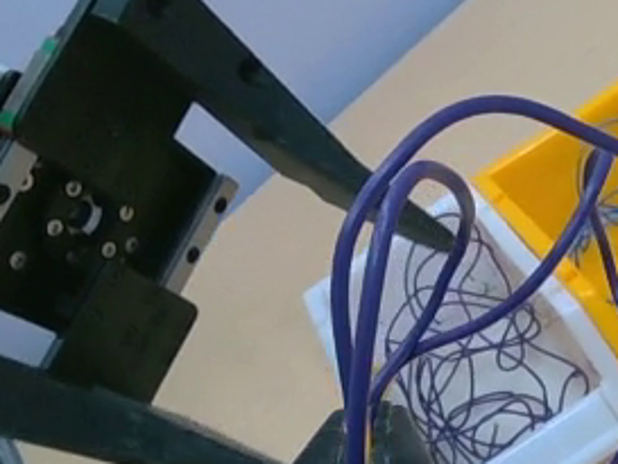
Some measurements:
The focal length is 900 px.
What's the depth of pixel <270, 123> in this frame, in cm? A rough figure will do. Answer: Approx. 27 centimeters.
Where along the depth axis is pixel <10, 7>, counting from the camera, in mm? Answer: Approx. 774 millimeters.
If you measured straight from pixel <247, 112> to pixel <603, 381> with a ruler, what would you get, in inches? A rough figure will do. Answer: Approx. 9 inches.
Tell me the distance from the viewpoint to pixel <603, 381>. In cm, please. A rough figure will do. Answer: Approx. 40 centimeters.
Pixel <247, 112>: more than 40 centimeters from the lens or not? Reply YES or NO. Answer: NO.
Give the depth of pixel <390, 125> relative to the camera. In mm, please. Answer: Approx. 794 millimeters.
